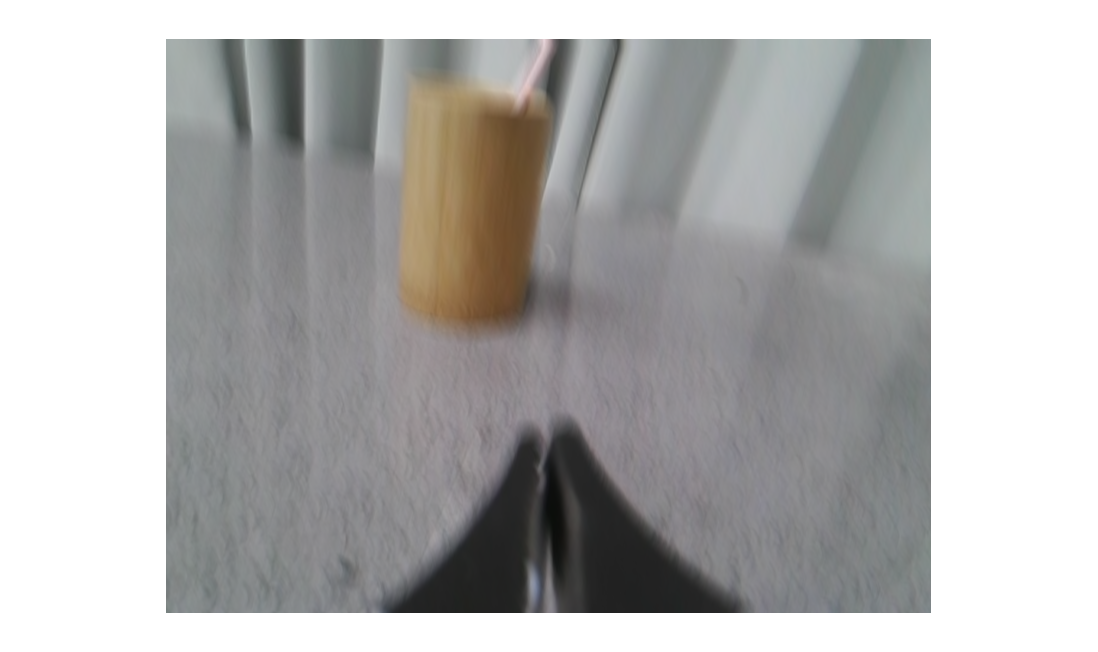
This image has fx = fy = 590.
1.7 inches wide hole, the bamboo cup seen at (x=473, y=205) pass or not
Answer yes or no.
No.
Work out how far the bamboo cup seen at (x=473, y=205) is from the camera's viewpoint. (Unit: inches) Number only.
12.2
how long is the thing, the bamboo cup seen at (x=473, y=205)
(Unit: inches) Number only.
5.7
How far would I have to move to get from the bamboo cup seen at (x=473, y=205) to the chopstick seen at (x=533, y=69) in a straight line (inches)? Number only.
4.1
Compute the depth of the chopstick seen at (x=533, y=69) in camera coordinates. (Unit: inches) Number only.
13.9
